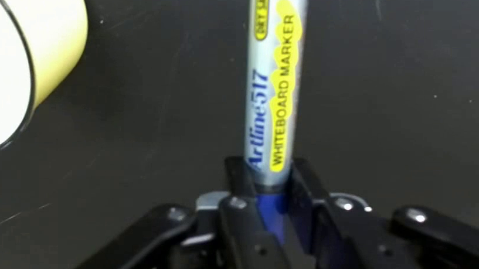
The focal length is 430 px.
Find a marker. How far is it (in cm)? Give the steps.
Location: (268, 156)
Endpoints: (247, 78), (298, 82)
Size in pixels = sqrt((298 - 247)^2 + (82 - 78)^2) = 51 px
Real size: about 1.7 cm
Distance from the camera = focal length * real size / size in pixels = 430 * 1.7 / 51 = 14.3 cm
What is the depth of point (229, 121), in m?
0.266
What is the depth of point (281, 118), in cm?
14.5
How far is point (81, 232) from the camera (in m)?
0.327
